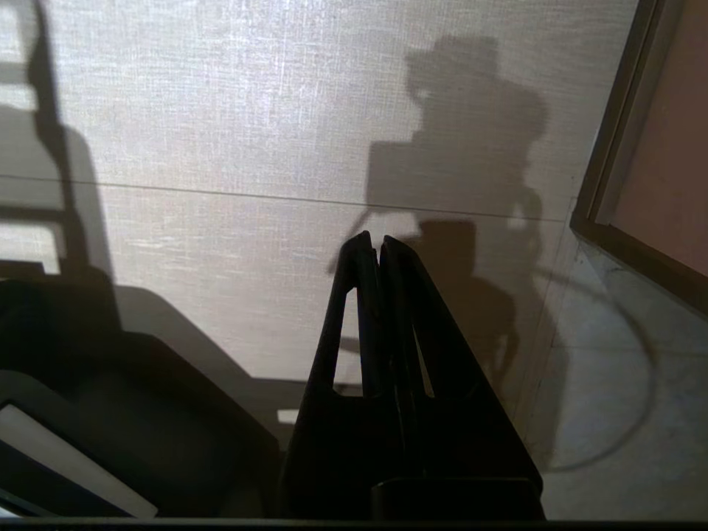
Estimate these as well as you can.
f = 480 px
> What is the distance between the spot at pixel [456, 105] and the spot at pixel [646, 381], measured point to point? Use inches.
It's about 13.9in.
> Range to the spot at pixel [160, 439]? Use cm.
Somewhere near 42.2cm.
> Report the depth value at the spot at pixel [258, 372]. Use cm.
The depth is 49.7cm.
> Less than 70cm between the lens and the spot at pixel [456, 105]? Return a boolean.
True
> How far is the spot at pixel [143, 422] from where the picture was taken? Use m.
I'd say 0.427m.
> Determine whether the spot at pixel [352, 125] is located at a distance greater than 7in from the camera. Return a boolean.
True
